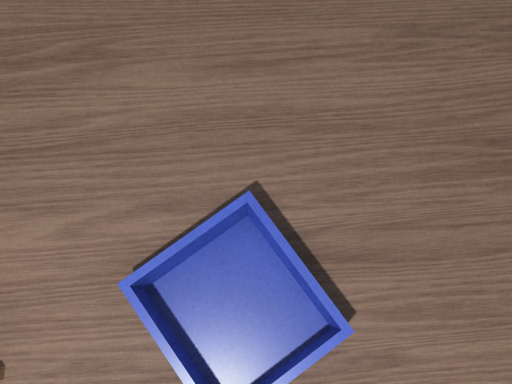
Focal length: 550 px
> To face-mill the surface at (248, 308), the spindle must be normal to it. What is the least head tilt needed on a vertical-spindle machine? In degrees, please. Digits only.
0
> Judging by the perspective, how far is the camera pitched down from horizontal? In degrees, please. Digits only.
77
